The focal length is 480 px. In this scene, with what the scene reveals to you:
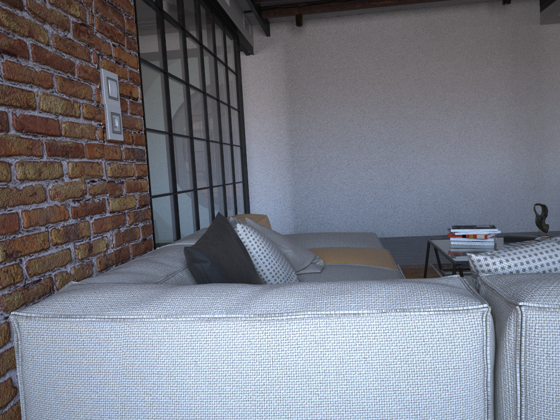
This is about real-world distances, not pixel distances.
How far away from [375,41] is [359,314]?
18.0 ft

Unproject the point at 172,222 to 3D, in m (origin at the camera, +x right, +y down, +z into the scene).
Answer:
(-0.67, 0.06, 3.01)

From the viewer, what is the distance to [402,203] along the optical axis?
6.02 meters

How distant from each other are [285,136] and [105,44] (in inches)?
172

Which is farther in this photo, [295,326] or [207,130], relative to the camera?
[207,130]

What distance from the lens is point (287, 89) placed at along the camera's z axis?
606 centimetres

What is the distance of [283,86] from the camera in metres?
6.07

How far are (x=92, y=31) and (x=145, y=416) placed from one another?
134 cm

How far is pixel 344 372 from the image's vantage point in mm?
960

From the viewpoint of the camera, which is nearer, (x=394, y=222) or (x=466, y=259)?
(x=466, y=259)

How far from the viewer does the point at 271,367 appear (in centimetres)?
98

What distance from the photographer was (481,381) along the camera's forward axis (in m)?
0.95

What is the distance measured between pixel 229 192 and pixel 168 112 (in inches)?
63.5

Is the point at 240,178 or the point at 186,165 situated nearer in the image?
the point at 186,165

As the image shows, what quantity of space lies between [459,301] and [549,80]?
5.73 meters

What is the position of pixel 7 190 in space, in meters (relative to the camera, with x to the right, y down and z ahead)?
(-0.70, -0.06, 1.25)

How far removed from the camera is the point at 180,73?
3.30 m

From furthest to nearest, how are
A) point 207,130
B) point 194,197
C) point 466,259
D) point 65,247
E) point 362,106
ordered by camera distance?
point 362,106 → point 207,130 → point 194,197 → point 466,259 → point 65,247

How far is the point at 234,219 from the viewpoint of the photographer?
2297 millimetres

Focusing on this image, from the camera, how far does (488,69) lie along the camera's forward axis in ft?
18.8

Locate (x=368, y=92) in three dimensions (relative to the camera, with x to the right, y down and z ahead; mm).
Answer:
(1082, -1475, 5940)

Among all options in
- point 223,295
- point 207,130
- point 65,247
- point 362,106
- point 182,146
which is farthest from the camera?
point 362,106

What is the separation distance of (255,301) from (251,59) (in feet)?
17.9
